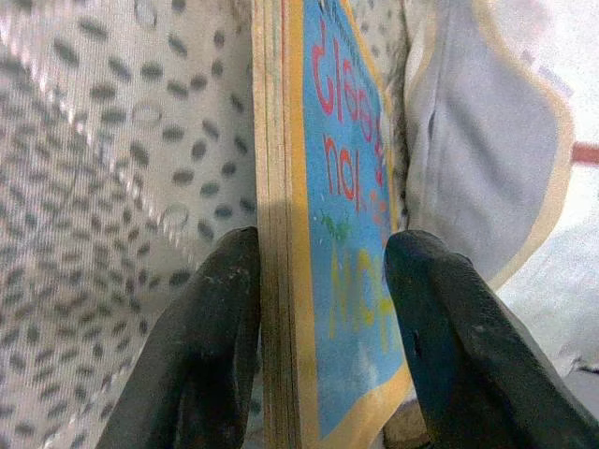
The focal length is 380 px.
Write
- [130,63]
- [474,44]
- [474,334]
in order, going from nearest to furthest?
1. [474,334]
2. [130,63]
3. [474,44]

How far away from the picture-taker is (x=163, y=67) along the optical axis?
0.388ft

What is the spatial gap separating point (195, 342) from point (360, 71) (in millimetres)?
174

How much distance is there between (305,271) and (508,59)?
18.8 centimetres

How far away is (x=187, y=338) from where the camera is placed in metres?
0.062

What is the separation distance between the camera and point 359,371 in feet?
0.421

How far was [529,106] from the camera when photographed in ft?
0.658

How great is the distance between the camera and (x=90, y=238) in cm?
10.2

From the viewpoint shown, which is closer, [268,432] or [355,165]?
[268,432]

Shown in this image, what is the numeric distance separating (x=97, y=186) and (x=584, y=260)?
21.5 cm

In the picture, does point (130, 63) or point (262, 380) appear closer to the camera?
point (262, 380)

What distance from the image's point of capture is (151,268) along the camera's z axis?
0.364 feet

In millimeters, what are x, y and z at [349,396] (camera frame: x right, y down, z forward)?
(14, 53, 116)

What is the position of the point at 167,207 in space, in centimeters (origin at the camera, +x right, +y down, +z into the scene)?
(-4.1, -0.5, 11.6)

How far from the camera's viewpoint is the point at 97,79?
106 millimetres

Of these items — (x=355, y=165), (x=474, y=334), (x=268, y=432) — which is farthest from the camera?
(x=355, y=165)

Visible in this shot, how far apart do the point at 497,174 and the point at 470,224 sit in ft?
0.102

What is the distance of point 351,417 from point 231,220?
0.073 metres

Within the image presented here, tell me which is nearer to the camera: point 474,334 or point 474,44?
point 474,334

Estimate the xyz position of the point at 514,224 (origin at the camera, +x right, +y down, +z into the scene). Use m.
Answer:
(0.113, 0.001, 0.202)

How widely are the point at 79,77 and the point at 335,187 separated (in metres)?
0.081

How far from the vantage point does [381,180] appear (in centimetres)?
21.5

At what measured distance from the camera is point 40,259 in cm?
9.5
